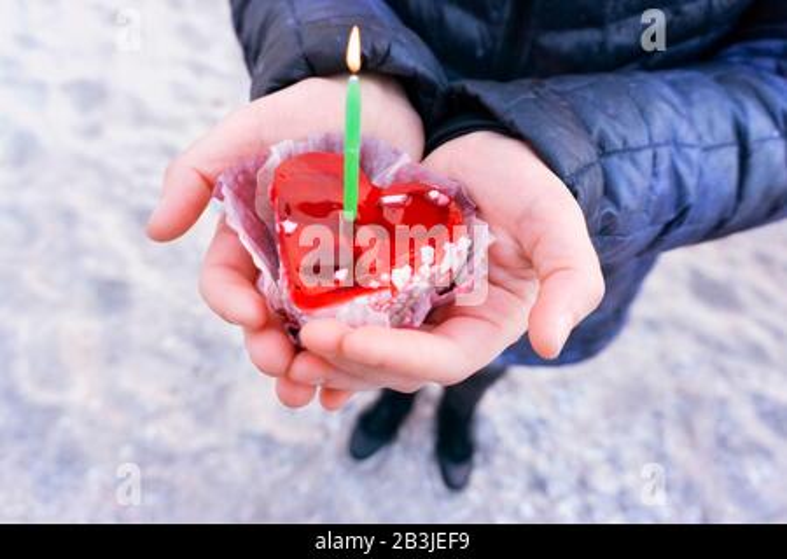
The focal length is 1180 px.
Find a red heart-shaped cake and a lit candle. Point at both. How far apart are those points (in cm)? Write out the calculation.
Red heart-shaped cake: pixel (361, 243), depth ≈ 38.7 cm
Lit candle: pixel (352, 126), depth ≈ 36.1 cm
Offset in the image plane ≈ 3.5 cm
Depth offset = 38.7 - 36.1 = 2.6 cm
Total distance = sqrt(offset in the image plane^2 + depth offset^2) = sqrt(3.5^2 + 2.6^2) = 4.4 cm
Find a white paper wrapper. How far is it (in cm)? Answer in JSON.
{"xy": [364, 306], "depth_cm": 38.0}
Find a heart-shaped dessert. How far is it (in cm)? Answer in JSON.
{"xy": [359, 254], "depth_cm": 38.7}
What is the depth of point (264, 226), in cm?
40.9
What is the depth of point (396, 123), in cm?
44.4
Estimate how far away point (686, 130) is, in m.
0.432
